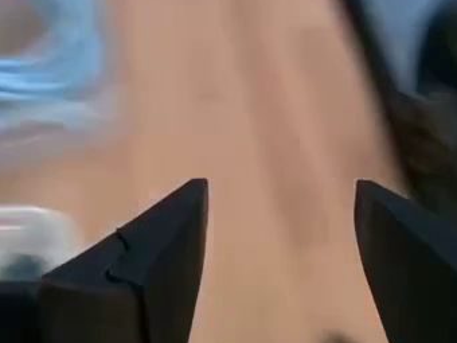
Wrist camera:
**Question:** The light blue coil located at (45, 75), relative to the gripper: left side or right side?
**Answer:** Left

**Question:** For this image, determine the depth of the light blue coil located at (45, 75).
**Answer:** 288 millimeters

